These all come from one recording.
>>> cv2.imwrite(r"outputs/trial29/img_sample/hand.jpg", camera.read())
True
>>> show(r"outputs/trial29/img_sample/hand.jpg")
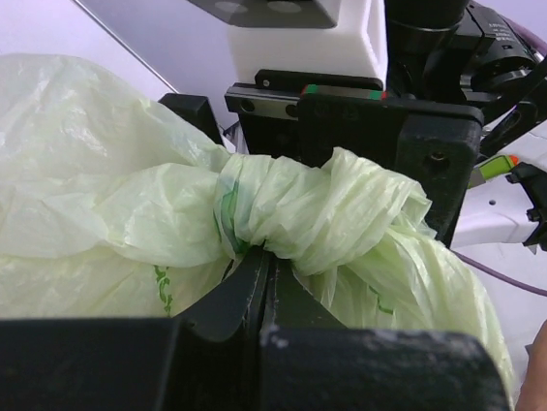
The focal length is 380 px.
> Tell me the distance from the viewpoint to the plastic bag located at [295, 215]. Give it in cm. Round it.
11 centimetres
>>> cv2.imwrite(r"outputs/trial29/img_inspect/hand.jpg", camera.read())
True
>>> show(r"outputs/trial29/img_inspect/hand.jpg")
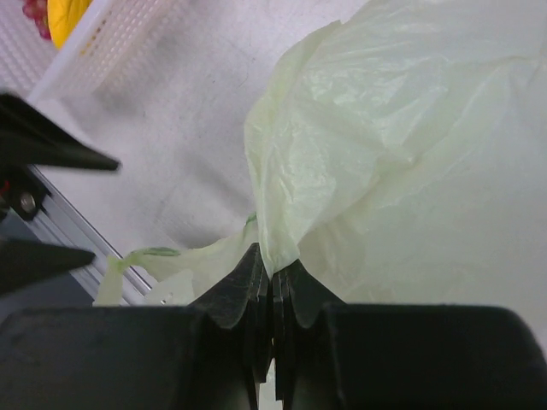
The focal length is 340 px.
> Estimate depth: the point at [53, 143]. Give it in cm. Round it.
20 centimetres
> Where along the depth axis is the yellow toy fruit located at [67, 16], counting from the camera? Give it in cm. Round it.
39 centimetres
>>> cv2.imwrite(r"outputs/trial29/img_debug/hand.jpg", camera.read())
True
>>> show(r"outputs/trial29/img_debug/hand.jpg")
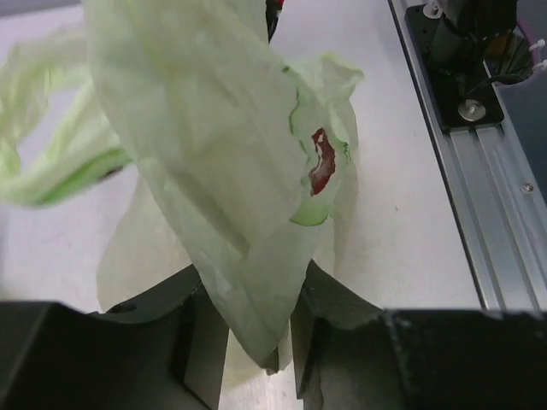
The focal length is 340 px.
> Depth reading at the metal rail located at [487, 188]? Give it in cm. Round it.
36 centimetres
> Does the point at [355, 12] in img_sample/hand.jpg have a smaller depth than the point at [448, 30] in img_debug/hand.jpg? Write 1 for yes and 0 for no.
1
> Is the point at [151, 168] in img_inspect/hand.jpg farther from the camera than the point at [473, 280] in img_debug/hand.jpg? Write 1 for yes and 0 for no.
1
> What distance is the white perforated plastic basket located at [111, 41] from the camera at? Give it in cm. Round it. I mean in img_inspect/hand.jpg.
38 centimetres
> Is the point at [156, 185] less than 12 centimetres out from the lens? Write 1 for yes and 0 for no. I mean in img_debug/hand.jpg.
1
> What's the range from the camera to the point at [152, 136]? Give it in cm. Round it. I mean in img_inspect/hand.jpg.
42 centimetres
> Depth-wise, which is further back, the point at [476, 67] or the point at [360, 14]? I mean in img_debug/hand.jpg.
the point at [360, 14]
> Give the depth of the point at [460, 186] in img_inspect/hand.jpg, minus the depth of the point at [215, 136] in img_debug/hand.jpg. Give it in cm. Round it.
23 centimetres
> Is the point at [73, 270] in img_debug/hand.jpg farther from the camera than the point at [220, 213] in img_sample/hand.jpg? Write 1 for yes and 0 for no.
1
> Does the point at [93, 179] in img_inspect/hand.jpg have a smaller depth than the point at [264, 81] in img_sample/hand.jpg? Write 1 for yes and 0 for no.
0
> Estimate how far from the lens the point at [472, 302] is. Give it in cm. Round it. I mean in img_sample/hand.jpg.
10 centimetres
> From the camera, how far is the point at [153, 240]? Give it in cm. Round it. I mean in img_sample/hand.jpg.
12 centimetres
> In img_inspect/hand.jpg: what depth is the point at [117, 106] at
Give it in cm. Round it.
44 centimetres
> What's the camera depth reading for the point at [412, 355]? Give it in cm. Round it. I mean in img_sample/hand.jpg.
3 centimetres
